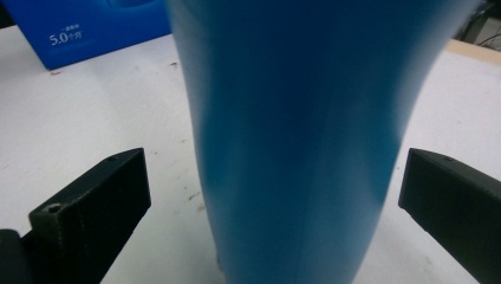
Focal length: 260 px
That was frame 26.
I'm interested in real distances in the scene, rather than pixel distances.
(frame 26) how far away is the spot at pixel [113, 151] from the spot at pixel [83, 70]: 157 millimetres
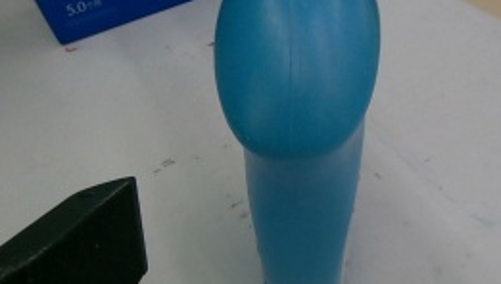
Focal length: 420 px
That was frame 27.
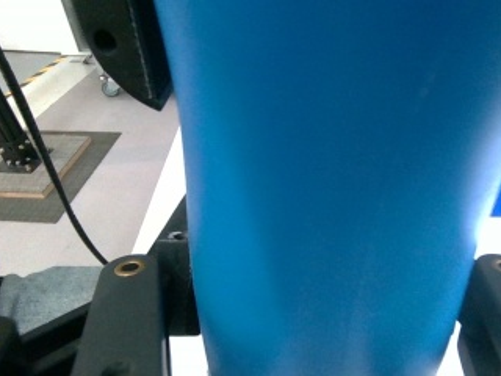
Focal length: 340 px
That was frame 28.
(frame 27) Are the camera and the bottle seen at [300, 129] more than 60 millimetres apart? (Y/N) Y
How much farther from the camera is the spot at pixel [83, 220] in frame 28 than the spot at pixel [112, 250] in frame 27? 1141 millimetres
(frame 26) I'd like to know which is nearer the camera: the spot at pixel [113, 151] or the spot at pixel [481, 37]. the spot at pixel [113, 151]
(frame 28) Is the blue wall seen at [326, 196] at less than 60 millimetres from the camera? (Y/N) Y
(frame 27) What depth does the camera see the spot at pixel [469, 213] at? 251 millimetres
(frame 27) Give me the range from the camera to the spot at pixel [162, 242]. 268 millimetres
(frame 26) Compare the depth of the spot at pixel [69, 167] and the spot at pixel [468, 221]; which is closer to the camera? the spot at pixel [468, 221]
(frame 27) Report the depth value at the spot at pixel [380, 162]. 288 millimetres
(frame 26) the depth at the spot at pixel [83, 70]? 292 millimetres
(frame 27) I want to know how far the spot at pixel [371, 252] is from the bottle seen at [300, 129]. 157 millimetres
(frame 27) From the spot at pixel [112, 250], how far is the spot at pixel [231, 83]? 58 millimetres
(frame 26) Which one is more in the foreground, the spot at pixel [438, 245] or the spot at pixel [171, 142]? the spot at pixel [438, 245]
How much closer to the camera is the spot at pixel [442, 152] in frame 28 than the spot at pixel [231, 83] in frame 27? 81 millimetres
